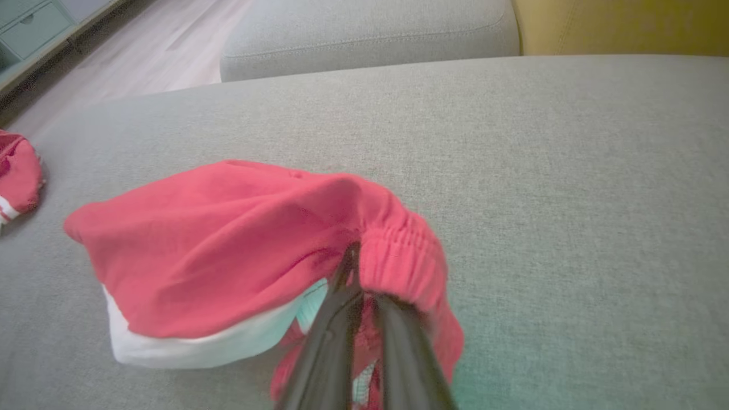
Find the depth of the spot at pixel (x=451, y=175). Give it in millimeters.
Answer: 210 mm.
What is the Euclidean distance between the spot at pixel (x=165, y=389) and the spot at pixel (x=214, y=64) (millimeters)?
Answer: 1533 mm.
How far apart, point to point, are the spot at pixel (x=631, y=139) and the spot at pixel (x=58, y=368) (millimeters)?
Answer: 466 mm.
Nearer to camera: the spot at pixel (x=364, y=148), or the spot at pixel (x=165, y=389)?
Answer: The spot at pixel (x=165, y=389).
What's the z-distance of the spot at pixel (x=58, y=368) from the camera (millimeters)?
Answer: 196 mm.
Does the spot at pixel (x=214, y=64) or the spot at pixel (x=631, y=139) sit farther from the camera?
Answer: The spot at pixel (x=214, y=64).
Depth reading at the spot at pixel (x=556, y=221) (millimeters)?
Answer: 179 mm.
